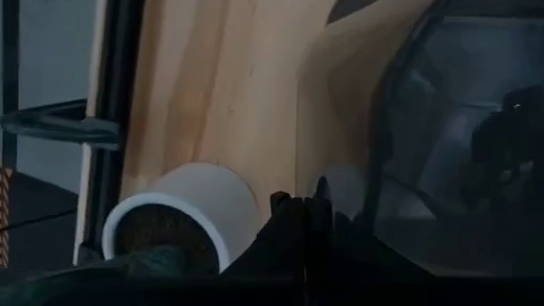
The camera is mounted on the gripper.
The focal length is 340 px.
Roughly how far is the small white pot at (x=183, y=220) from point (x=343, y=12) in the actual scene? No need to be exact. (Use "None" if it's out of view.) 18 cm
